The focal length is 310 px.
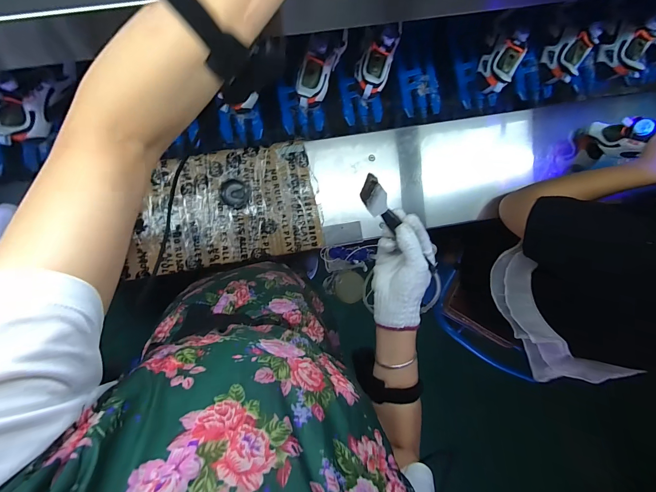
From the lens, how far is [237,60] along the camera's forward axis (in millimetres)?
270

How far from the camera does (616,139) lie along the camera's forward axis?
2.188 ft

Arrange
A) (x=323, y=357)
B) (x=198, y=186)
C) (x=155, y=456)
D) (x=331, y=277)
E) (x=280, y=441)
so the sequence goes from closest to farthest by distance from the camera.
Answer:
(x=155, y=456)
(x=280, y=441)
(x=323, y=357)
(x=198, y=186)
(x=331, y=277)

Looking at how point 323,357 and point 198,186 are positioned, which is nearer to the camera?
point 323,357

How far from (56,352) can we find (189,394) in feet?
0.276

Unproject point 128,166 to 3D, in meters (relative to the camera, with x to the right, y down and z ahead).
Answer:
(-0.155, -0.062, 0.244)

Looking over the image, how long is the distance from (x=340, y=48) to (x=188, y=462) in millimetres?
754

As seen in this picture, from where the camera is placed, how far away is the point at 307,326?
0.469m

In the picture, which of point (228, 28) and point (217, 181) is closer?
point (228, 28)

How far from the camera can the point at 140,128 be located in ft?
0.801

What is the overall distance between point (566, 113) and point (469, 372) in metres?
1.046

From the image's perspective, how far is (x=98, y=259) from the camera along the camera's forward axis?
0.208 metres

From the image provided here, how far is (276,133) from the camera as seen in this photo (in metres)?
0.867

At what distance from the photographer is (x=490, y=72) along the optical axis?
0.686 metres

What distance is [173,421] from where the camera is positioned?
0.199 meters

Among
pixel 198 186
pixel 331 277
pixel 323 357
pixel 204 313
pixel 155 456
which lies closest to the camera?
pixel 155 456

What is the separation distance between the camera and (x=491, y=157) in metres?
1.454

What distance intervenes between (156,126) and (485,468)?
1.455m

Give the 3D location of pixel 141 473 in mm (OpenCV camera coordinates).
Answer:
(-100, 123, 170)

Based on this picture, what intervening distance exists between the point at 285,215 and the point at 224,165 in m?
0.166

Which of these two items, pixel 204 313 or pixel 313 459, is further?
pixel 204 313

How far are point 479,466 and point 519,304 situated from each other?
0.839m

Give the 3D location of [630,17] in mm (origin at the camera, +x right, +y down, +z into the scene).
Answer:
(681, -514, 708)
